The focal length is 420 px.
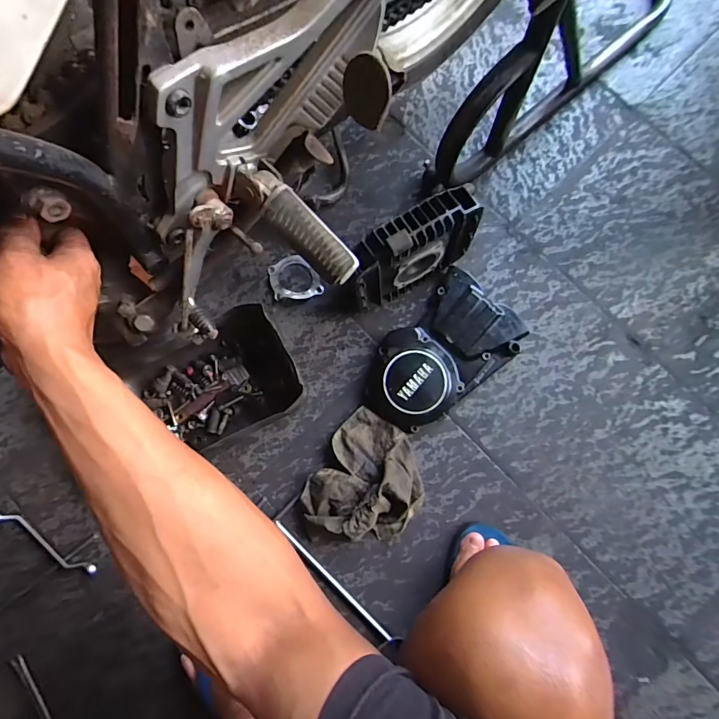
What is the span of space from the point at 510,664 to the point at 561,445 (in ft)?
1.585

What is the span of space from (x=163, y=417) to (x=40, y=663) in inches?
15.90

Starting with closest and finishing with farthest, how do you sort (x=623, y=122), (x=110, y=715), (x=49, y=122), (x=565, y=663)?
(x=565, y=663) → (x=49, y=122) → (x=110, y=715) → (x=623, y=122)

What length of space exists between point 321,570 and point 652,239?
2.464ft

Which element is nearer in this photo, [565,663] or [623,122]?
[565,663]

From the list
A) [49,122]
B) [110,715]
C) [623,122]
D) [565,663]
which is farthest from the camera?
[623,122]

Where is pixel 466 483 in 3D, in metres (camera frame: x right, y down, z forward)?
(0.165, 0.191, 0.646)

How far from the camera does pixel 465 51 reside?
0.739m

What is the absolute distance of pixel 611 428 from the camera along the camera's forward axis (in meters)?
0.644

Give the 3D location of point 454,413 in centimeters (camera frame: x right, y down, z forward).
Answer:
(14.8, 8.4, 65.5)

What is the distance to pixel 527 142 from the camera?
2.353ft

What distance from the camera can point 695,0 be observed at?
0.744 meters

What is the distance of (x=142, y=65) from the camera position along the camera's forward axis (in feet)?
0.806

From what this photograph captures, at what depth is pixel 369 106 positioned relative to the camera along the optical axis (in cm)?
29.3

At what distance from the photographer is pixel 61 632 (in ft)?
2.103

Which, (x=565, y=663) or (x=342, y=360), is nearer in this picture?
(x=565, y=663)

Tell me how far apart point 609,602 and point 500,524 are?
0.187 meters

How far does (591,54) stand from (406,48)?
1.232 feet

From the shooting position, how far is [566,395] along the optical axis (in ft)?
2.140

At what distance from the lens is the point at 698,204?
2.271ft

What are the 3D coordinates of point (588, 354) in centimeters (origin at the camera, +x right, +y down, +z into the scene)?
(35.5, -0.8, 65.2)

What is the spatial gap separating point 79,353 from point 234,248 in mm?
463

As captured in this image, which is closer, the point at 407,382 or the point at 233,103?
the point at 233,103
